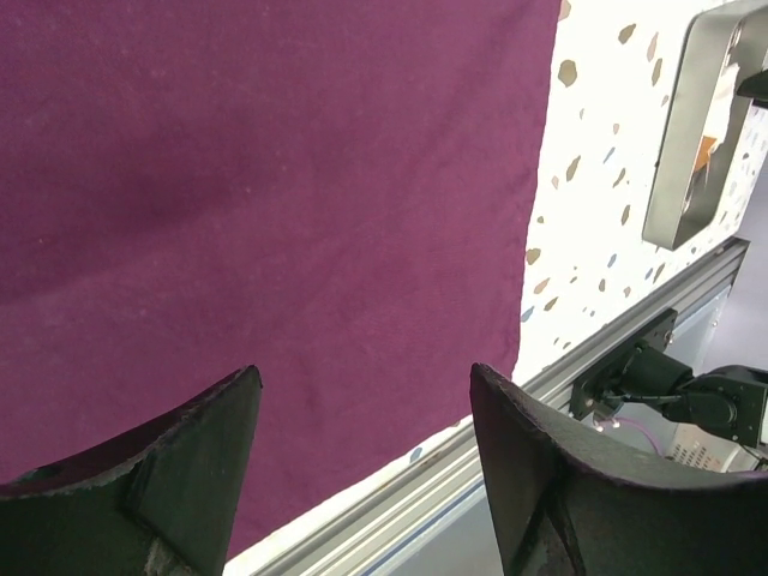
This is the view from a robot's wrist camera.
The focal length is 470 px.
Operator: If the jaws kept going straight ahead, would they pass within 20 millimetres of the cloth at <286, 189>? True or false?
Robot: False.
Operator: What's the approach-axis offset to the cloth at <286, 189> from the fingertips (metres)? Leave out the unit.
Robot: 0.094
